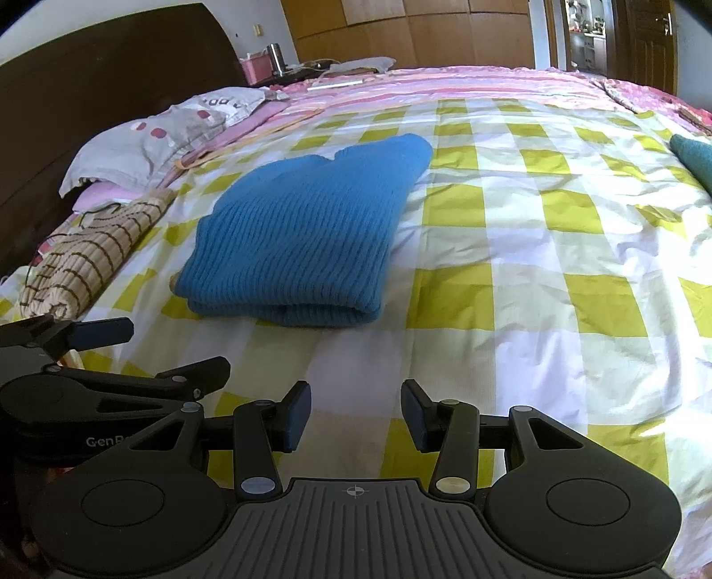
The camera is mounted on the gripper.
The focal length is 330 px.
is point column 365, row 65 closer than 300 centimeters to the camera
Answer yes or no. yes
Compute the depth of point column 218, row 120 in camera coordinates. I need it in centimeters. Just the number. 70.7
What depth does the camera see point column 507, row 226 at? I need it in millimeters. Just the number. 245
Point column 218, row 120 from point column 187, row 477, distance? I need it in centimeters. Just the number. 89.2
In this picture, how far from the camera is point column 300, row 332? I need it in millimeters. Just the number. 219
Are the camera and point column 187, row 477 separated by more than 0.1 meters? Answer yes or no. no
